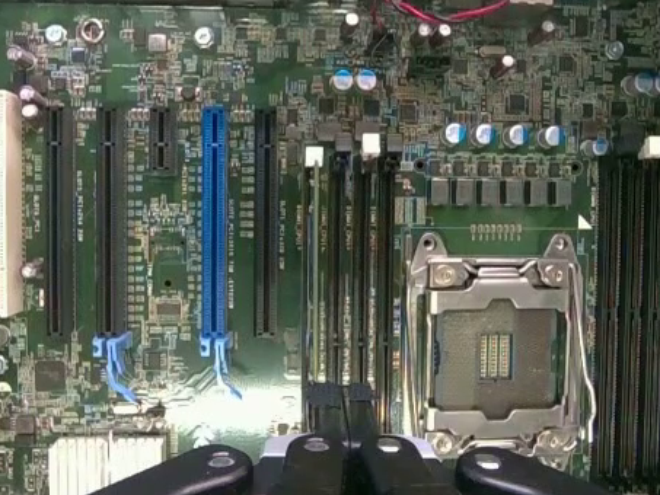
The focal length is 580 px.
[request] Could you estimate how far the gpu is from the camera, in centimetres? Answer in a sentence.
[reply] I'd need a view that shows the gpu, and this one doesn't.
[request] How far does pixel <641, 101> lie from the point of view of this shot, in centimetres? Answer in a sentence.
[reply] In this image, the depth of pixel <641, 101> is roughly 24.4 cm.
[request] At which pixel can you see the empty CPU socket, and how far away, in centimetres?
[reply] <493, 355>, 24.4 cm
